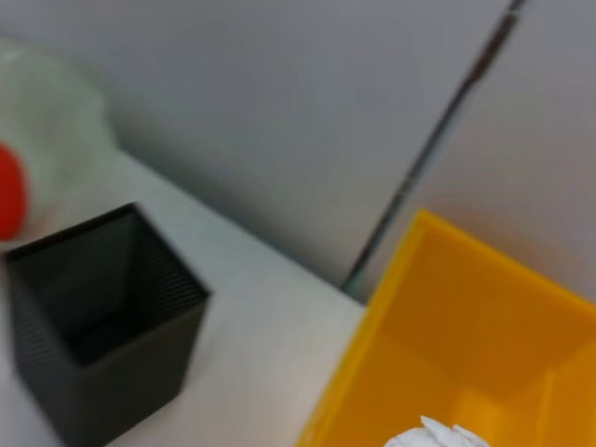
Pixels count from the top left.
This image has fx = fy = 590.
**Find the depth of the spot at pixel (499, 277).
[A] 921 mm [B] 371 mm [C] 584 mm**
B

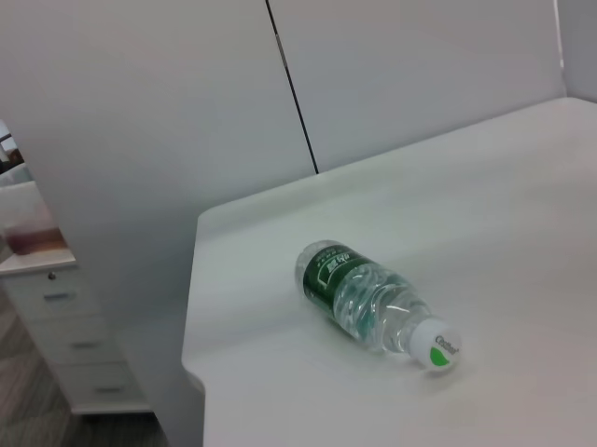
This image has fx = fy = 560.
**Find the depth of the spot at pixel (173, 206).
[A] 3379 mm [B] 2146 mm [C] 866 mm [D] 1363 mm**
C

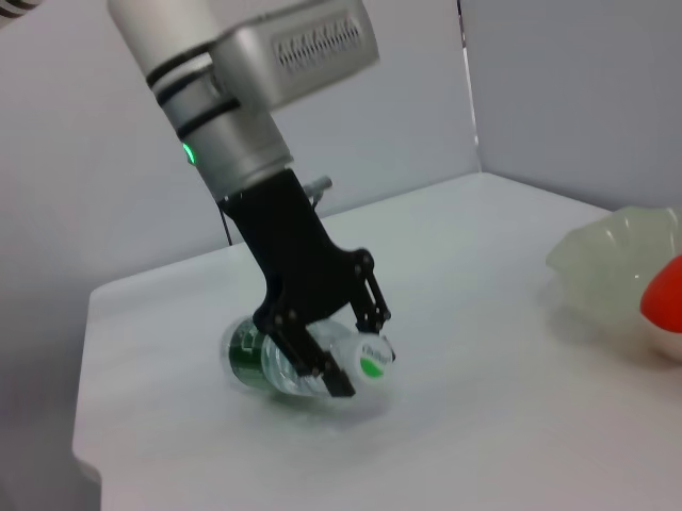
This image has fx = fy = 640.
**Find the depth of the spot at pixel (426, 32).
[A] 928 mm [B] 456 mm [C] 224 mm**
A

